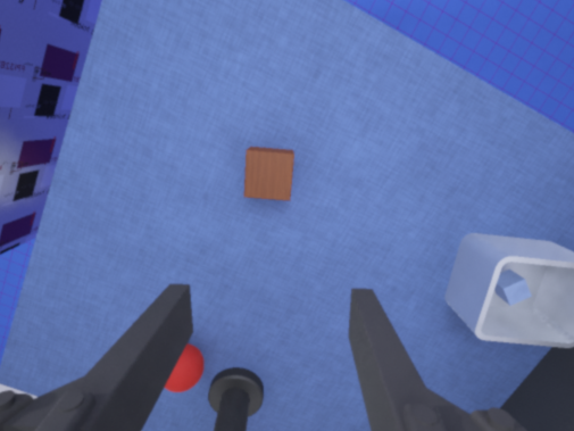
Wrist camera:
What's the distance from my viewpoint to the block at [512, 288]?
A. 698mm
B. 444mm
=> B
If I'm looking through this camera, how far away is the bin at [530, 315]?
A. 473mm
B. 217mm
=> A
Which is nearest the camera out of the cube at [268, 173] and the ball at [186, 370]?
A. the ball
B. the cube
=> B
